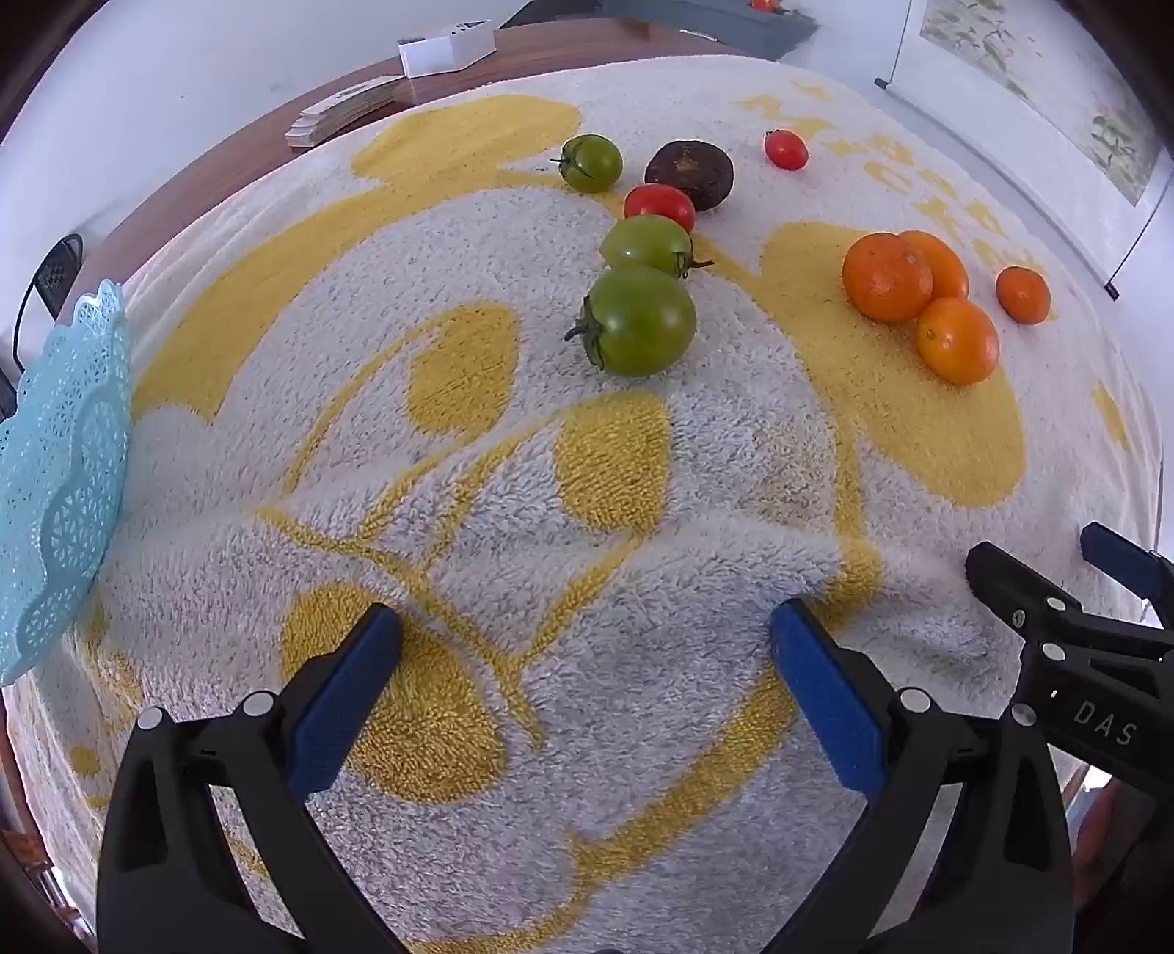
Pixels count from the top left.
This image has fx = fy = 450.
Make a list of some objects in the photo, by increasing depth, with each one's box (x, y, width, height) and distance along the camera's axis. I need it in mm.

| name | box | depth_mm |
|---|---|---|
| green tomato | [566, 265, 130, 112] | 116 |
| green tomato | [599, 215, 114, 63] | 137 |
| yellow and white towel | [6, 57, 1154, 897] | 141 |
| red cherry tomato | [624, 183, 72, 50] | 148 |
| dark brown round fruit | [645, 141, 89, 71] | 159 |
| green tomato | [554, 134, 69, 59] | 166 |
| red cherry tomato | [764, 130, 45, 41] | 187 |

